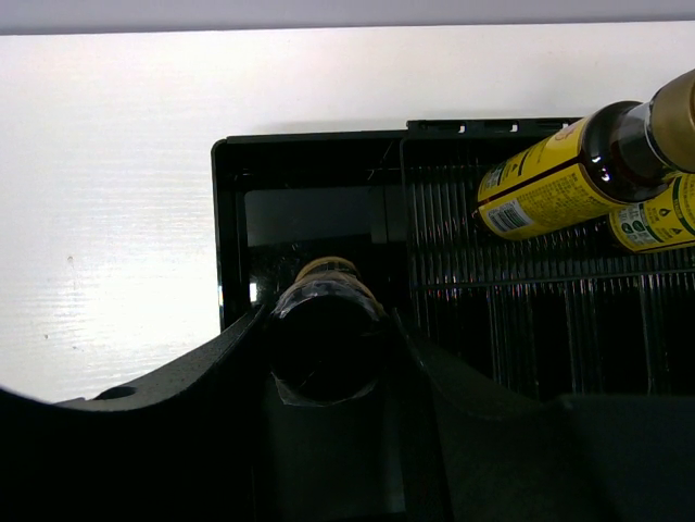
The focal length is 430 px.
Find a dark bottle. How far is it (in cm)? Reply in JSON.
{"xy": [609, 162], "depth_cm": 14.3}
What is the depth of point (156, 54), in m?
0.239
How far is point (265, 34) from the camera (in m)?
0.245
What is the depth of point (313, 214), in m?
0.238
